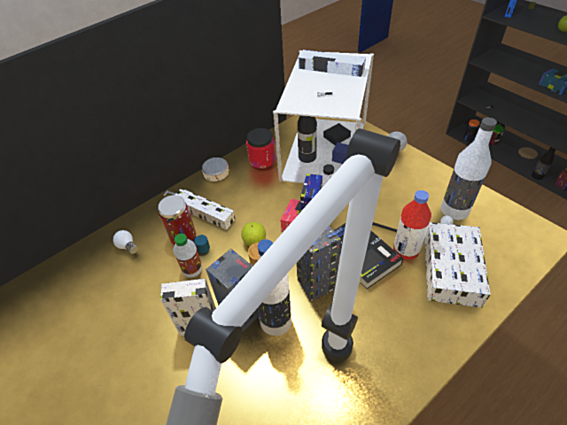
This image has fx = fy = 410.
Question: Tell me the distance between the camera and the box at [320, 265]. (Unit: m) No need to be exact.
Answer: approximately 0.92 meters

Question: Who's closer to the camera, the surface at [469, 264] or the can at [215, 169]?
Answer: the surface at [469, 264]

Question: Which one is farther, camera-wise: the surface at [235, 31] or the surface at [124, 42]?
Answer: the surface at [235, 31]

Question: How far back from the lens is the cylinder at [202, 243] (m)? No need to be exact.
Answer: approximately 1.11 meters

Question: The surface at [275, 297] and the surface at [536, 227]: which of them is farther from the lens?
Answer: the surface at [536, 227]

